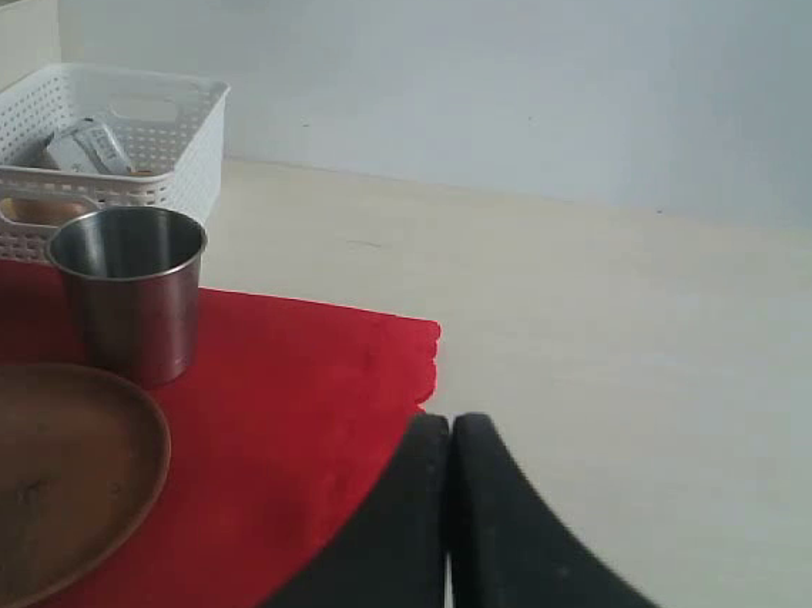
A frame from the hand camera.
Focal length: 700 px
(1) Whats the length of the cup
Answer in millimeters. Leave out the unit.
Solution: 93
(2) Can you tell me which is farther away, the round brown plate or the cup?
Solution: cup
